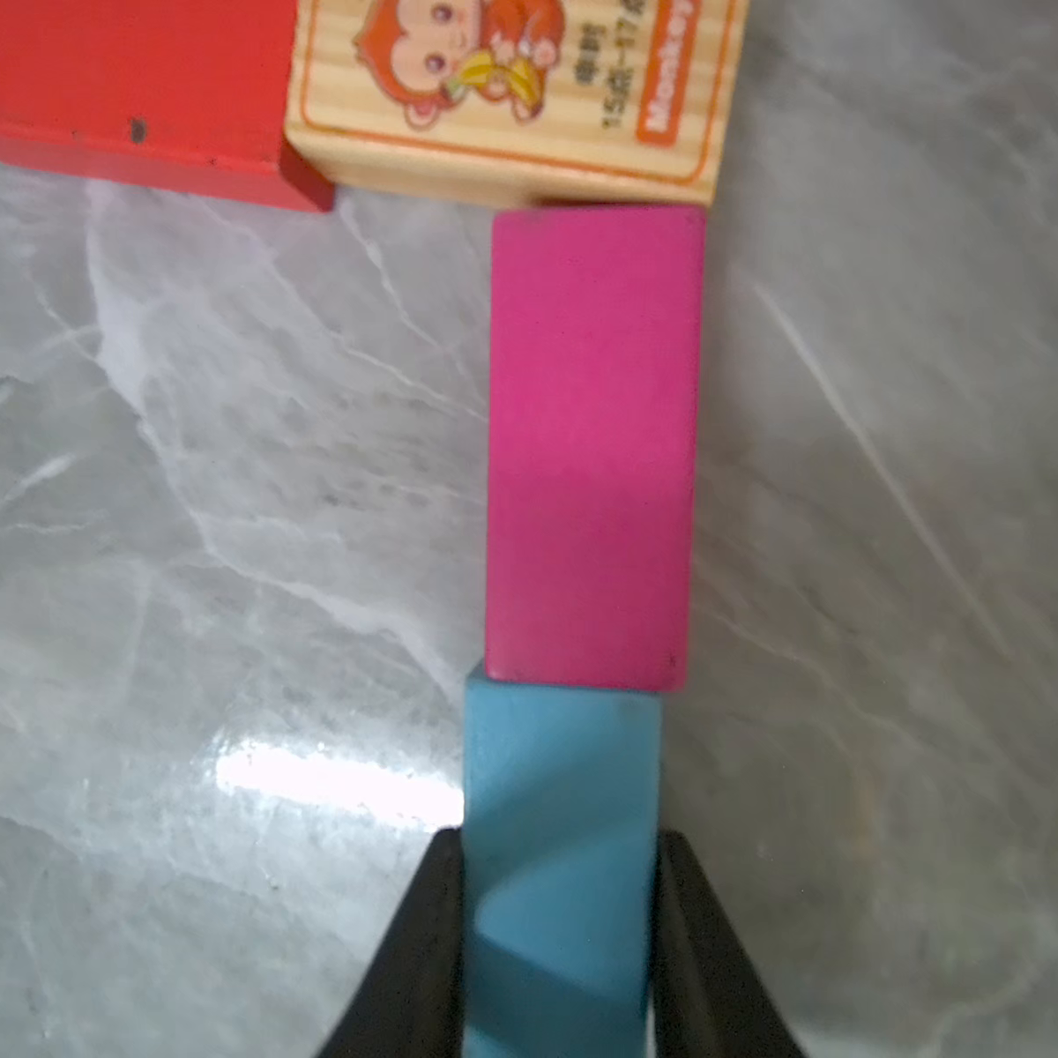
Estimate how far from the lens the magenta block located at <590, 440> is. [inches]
Around 3.2 inches.
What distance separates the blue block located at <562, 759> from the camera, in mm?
Around 84 millimeters.
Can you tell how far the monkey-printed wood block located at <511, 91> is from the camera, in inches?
Around 3.1 inches.
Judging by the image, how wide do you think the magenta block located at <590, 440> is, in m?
Around 0.028 meters.
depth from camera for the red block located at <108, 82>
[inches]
Around 3.4 inches.
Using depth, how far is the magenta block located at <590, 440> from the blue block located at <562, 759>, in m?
Around 0.042 meters.
